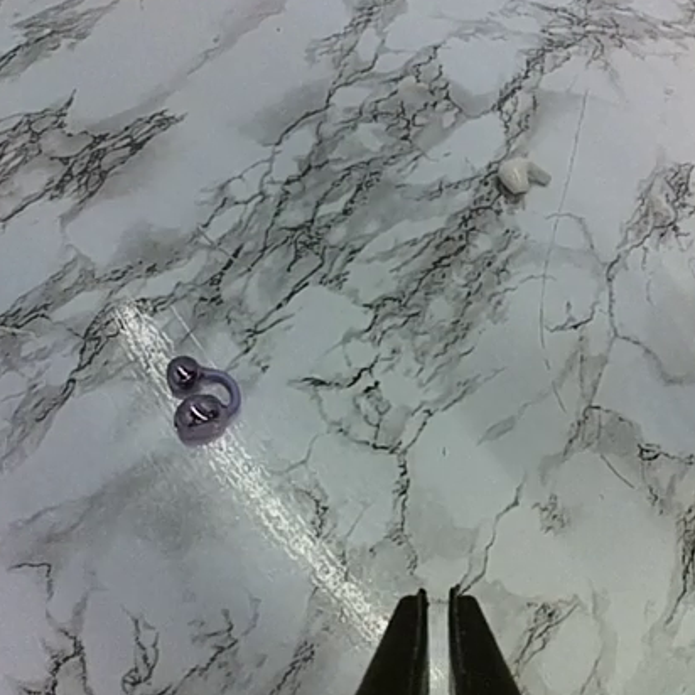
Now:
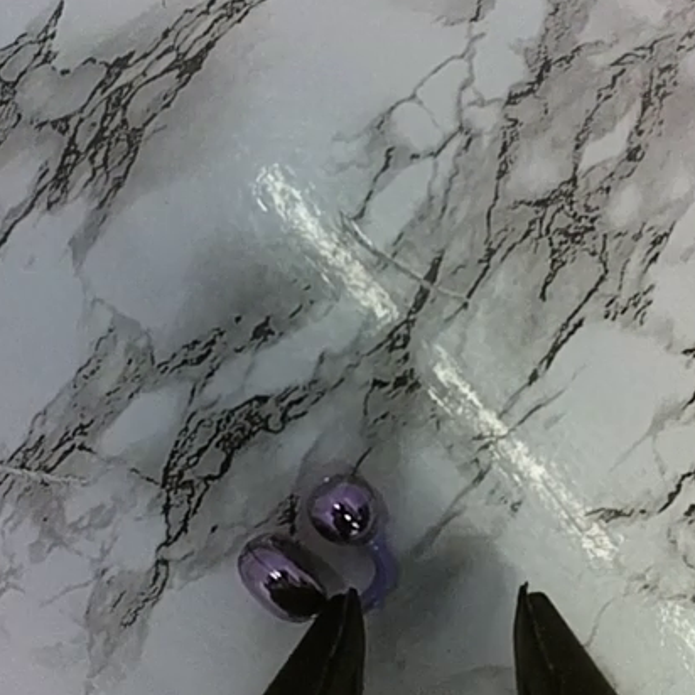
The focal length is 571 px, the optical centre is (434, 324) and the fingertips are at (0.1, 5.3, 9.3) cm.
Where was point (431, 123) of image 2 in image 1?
[246, 189]
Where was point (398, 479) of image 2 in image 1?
[206, 345]
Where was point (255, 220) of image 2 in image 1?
[157, 220]
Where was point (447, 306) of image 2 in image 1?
[241, 269]
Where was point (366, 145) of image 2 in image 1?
[214, 195]
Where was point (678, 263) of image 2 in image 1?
[365, 264]
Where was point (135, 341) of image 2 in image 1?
[86, 267]
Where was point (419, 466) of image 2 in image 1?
[217, 340]
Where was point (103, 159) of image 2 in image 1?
[85, 181]
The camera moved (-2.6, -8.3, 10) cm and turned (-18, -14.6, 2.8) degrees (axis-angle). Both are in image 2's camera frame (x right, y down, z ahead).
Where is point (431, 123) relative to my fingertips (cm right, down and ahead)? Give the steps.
In image 1: (246, 189)
Lens distortion: small
With the camera's turn undone = (246, 189) rotated by (18, 14.6, -2.8) degrees = (374, -3)
Shift in y = -3 - 123 = -126 px
Pixels from centre = -3 - 324 = -327 px
Depth = (focal length * move down - pixels from centre * move ahead) / shift = (571 * (-8.3) - (-327) * 10) / (-126) = (-4739.3 - (-3270)) / (-126) = -1469.3 / (-126) = 11.7 cm
Right of the camera: about -0.1 cm
Down from the camera: about -4.3 cm
From the fingertips = (right, down, depth) - fingertips = (-0.1, -4.3, 11.7) - (0.1, 5.3, 9.3) = (-0.2, -9.6, 2.4) cm
Would closing now pinch that exact spot? no
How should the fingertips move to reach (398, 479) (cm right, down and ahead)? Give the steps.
In image 1: (206, 345)
Lens distortion: small
With the camera's turn undone = (206, 345) rotated by (18, 14.6, -2.8) degrees = (355, 173)
Shift in y = 173 - 479 = -306 px
Pixels from centre = 173 - 324 = -151 px
Depth = (focal length * move down - pixels from centre * move ahead) / shift = (571 * (-8.3) - (-151) * 10) / (-306) = (-4739.3 - (-1510)) / (-306) = -3229.3 / (-306) = 10.6 cm
Right of the camera = (x - centre x) * depth / focal length = (398 - 434) * 10.6 / 571 = -0.7 cm
Down from the camera = (y - centre y) * depth / focal length = (479 - 324) * 10.6 / 571 = 2.9 cm
From the fingertips = (right, down, depth) - fingertips = (-0.7, 2.9, 10.6) - (0.1, 5.3, 9.3) = (-0.8, -2.4, 1.3) cm
Would closing now pinch that exact spot? no
